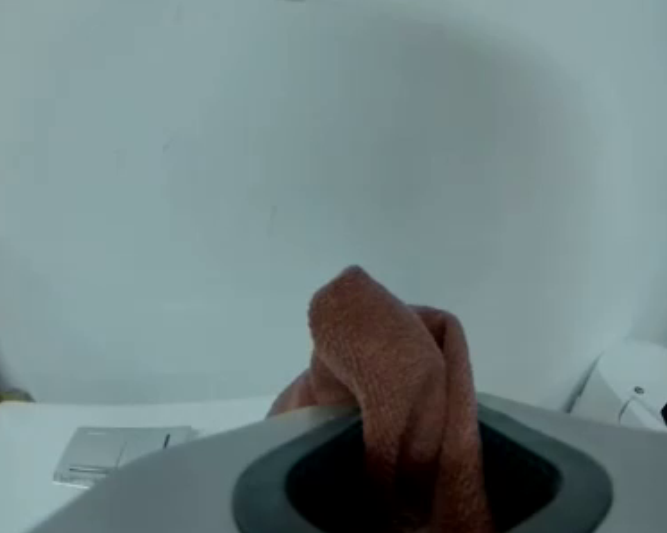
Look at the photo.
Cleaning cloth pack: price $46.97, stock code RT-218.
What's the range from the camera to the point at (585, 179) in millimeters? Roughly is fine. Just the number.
287
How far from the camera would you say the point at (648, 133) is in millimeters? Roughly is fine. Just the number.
277
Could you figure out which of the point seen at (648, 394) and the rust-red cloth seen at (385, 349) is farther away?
point seen at (648, 394)
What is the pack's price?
$46.97
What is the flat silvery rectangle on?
The flat silvery rectangle is on a white surface.
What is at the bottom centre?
It is a bunched-up piece of fabric with a towel-like texture.
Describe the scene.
A reddish-brown cloth sticks up out of a dark opening with a grey rim in the foreground. Behind it is a large, pale, mostly plain surface with a soft shadow. A flat silvery rectangular piece sits at the lower left, and part of a white object shows at the right edge.
